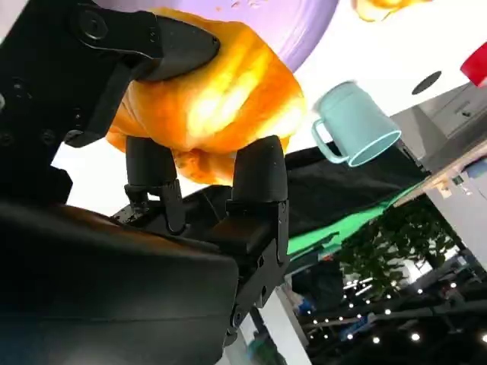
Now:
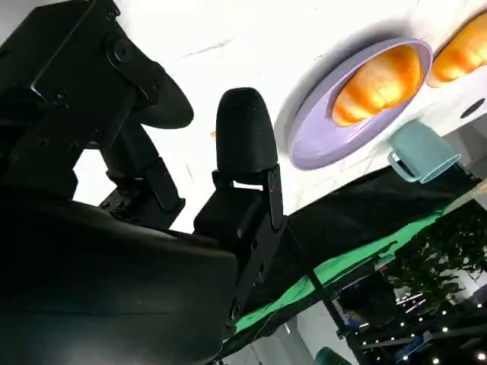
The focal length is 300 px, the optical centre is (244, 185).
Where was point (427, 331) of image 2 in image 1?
[371, 313]
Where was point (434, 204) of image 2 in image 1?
[381, 196]
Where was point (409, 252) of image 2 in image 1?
[360, 240]
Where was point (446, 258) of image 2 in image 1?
[395, 247]
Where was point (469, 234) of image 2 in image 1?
[418, 226]
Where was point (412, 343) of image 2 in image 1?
[357, 323]
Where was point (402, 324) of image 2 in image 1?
[350, 305]
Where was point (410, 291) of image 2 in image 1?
[359, 277]
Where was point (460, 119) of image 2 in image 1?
[413, 95]
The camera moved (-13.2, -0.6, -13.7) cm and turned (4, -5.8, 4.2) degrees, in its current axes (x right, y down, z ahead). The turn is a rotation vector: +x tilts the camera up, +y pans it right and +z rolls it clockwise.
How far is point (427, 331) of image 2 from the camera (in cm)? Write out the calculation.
Same point in image 1: (371, 313)
Lens distortion: small
Corrected for the turn = (371, 313) rotated by (-4, 5.8, -4.2) degrees = (424, 334)
Disparity in x = 424 - 427 = -3 px, too small to triangulate
Depth by eye ≈ 534.3 cm
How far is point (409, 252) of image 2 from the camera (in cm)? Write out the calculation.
Same point in image 1: (360, 240)
Lens distortion: small
Corrected for the turn = (360, 240) rotated by (-4, 5.8, -4.2) degrees = (403, 255)
Disparity in x = 403 - 409 = -6 px, too small to triangulate
Depth by eye ≈ 396.9 cm
